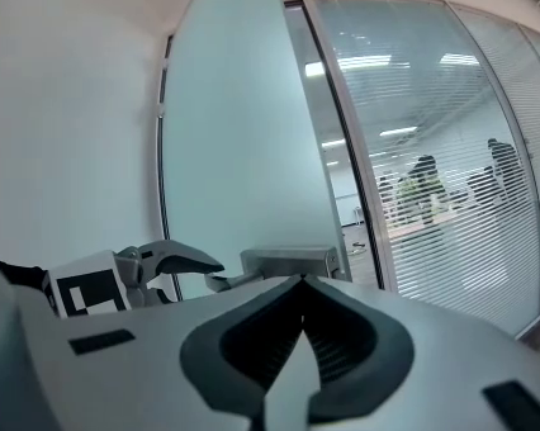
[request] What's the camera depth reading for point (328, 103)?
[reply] Maybe 27.9 inches.
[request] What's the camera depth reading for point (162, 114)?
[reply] Maybe 35.0 inches.
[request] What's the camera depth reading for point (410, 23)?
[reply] Maybe 22.7 inches.
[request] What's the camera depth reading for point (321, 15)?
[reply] Maybe 27.2 inches.
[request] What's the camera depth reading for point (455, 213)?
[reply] Maybe 23.7 inches.
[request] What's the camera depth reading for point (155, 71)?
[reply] Maybe 34.5 inches.
